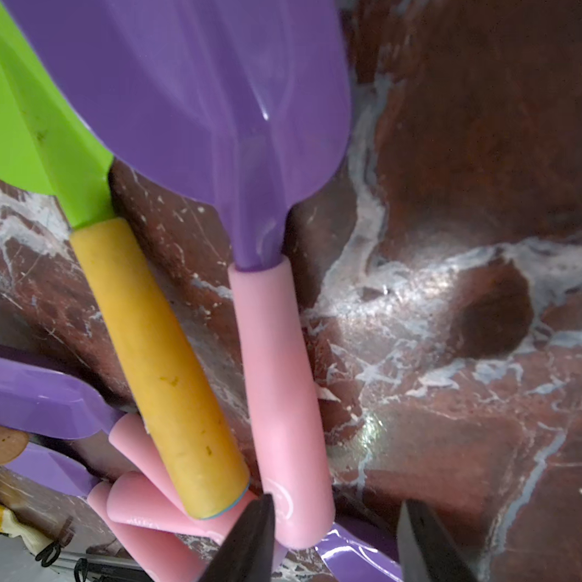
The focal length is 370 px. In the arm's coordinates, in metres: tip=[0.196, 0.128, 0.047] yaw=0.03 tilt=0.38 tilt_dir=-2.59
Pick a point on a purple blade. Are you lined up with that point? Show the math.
Purple blade: at (199, 66)
Spot straight below the gripper: (378, 387)
Error right in the picture ≈ -0.041 m
Error up in the picture ≈ 0.088 m
Picture right, in the arm's axes = (cos(yaw), sin(yaw)) = (cos(0.03), sin(0.03)) = (1.000, 0.030)
Picture up, in the arm's axes = (-sin(yaw), cos(yaw)) = (-0.030, 1.000)
Move = error right × picture right + error up × picture up = -0.041 × (1.000, 0.030) + 0.088 × (-0.030, 1.000) = (-0.044, 0.087) m
Goal = tip + move = (0.196, 0.128) + (-0.044, 0.087) = (0.152, 0.215) m
Distance to move = √((-0.044)² + 0.087²) = 0.097 m
Lined up (within 0.02 m)? 0.097 ≥ 0.02, so no
